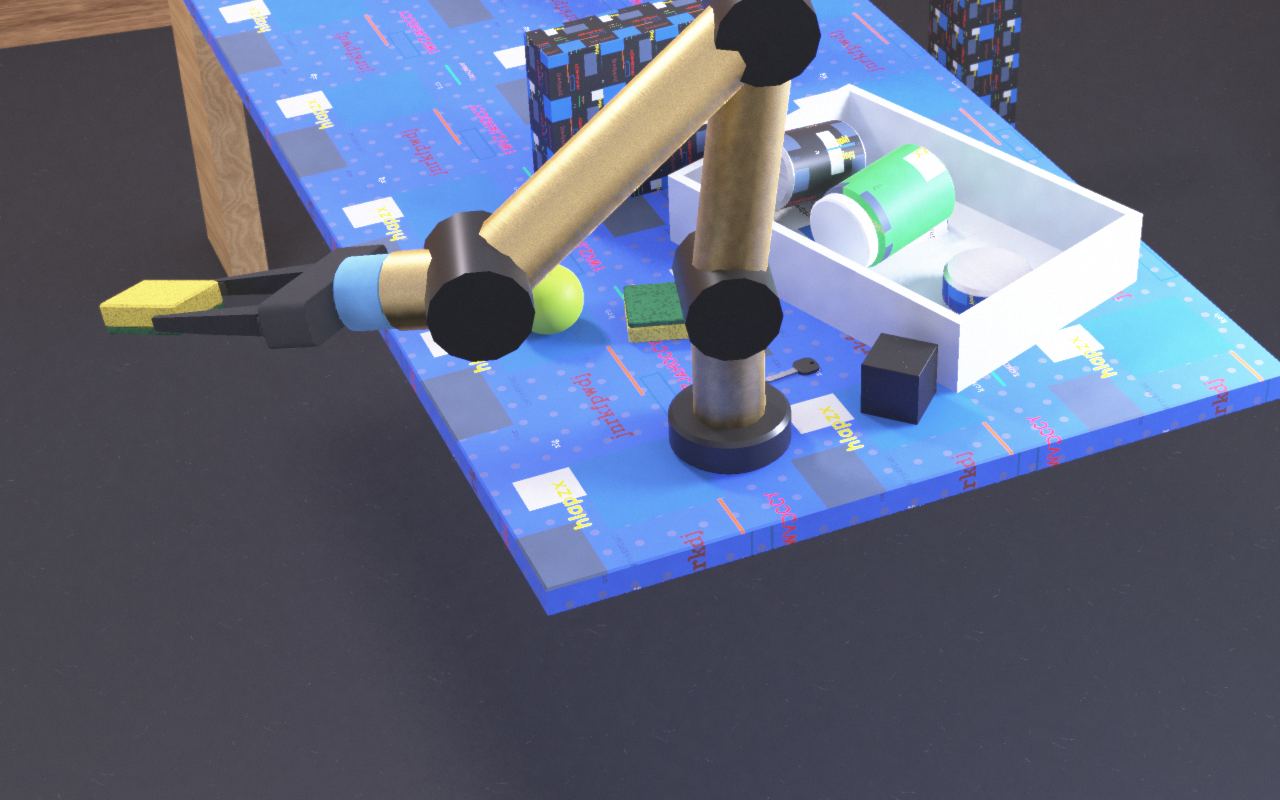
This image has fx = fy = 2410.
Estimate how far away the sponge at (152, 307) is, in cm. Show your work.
Physical size ≈ 10.3 cm
Edges: (100, 307), (224, 307)
Size in pixels = 224 - 100 = 124 px
Depth = focal length * physical size / size in pixels = 2410 * 10.3 / 124 = 200.2 cm
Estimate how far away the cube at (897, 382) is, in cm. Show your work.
Physical size ≈ 7.4 cm
Edges: (890, 418), (906, 338)
Size in pixels = sqrt((906 - 890)^2 + (418 - 338)^2) = 82 px
Depth = focal length * physical size / size in pixels = 2410 * 7.4 / 82 = 217.5 cm
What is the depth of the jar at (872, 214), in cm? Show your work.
Physical size ≈ 14.0 cm
Edges: (823, 246), (945, 168)
Size in pixels = sqrt((945 - 823)^2 + (246 - 168)^2) = 145 px
Depth = focal length * physical size / size in pixels = 2410 * 14.0 / 145 = 232.7 cm
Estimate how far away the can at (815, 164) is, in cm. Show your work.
Physical size ≈ 6.9 cm
Edges: (806, 126), (823, 195)
Size in pixels = sqrt((823 - 806)^2 + (195 - 126)^2) = 71 px
Depth = focal length * physical size / size in pixels = 2410 * 6.9 / 71 = 234.2 cm
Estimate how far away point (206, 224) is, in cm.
403.0
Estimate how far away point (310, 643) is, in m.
3.20
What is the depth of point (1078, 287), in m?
2.25
